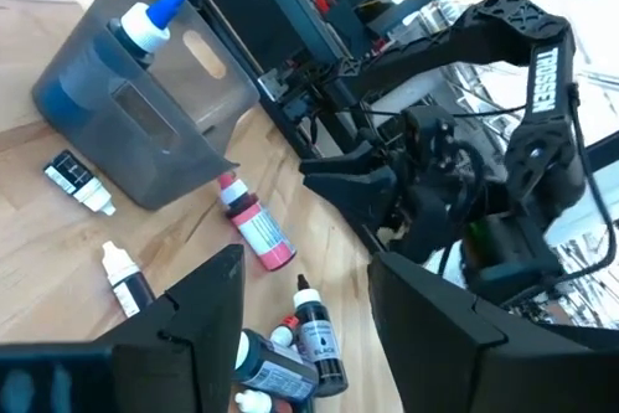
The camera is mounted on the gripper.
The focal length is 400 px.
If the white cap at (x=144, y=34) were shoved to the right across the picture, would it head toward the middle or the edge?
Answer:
the middle
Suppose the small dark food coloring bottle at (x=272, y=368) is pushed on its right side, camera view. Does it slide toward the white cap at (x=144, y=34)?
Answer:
yes
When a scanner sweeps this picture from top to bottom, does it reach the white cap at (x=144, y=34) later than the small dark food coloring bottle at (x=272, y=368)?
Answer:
no
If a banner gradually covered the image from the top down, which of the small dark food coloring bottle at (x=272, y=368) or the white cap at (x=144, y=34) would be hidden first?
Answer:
the white cap
